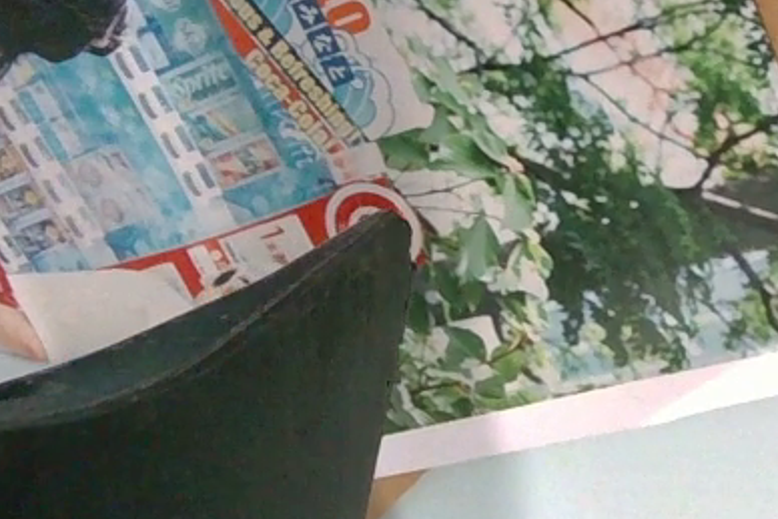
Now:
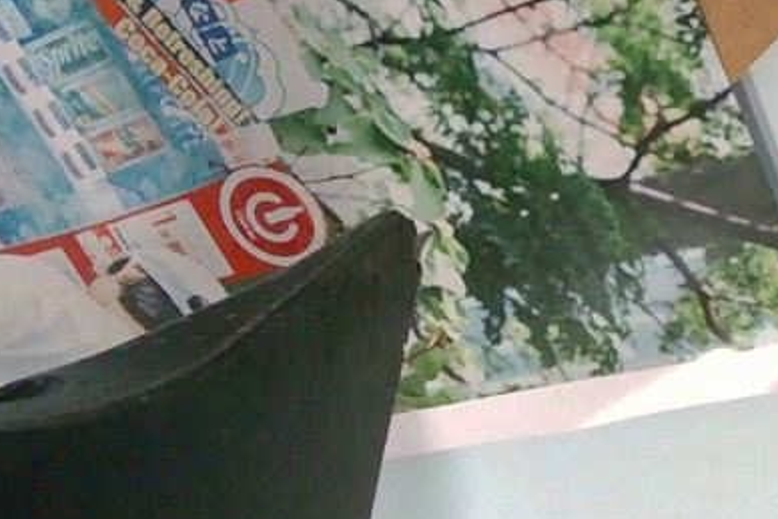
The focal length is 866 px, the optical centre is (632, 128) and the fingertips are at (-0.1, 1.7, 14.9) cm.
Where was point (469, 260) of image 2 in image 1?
[553, 265]
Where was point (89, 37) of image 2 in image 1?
[220, 67]
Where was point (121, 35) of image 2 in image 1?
[250, 64]
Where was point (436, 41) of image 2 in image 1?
[534, 66]
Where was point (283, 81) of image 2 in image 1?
[394, 104]
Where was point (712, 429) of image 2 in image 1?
[769, 424]
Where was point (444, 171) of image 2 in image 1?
[534, 183]
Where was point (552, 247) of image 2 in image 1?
[629, 252]
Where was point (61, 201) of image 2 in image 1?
[177, 217]
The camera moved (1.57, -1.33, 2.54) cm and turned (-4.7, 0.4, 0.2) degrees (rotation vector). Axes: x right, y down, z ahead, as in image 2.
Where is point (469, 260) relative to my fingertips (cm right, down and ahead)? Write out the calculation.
Same point in image 1: (553, 265)
Lens distortion: small
Without the rotation = (553, 265) rotated by (4.7, -0.4, -0.2) degrees = (548, 193)
Parallax in x = 548 - 469 = 79 px
Pixels from centre = 548 - 632 = -84 px
Depth = (focal length · move right - pixels from centre · move ahead) / parallax = (866 · 1.57 - (-84) · 2.54) / 79 = (1359.62 - (-213.36)) / 79 = 1572.98 / 79 = 19.9 cm
Right of the camera = (x - centre x) · depth / focal length = (469 - 632) · 19.9 / 866 = -3.7 cm
Down from the camera = (y - centre y) · depth / focal length = (260 - 128) · 19.9 / 866 = 3.0 cm
Offset = (right, down, depth) - fingertips = (-3.7, 3.0, 19.9) - (-0.1, 1.7, 14.9) = (-3.6, 1.3, 5.0) cm
Is that point where the fingertips would close? no
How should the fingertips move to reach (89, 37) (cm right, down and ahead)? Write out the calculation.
Same point in image 1: (220, 67)
Lens distortion: small
Without the rotation = (220, 67) rotated by (4.7, -0.4, -0.2) degrees = (208, -4)
Parallax in x = 208 - 89 = 119 px
Pixels from centre = 208 - 632 = -424 px
Depth = (focal length · move right - pixels from centre · move ahead) / parallax = (866 · 1.57 - (-424) · 2.54) / 119 = (1359.62 - (-1076.96)) / 119 = 2436.58 / 119 = 20.5 cm
Right of the camera ≈ -13.0 cm
Down from the camera ≈ -2.2 cm
Offset = (right, down, depth) - fingertips = (-13.0, -2.2, 20.5) - (-0.1, 1.7, 14.9) = (-12.9, -3.9, 5.6) cm
Is that point where the fingertips would close? no
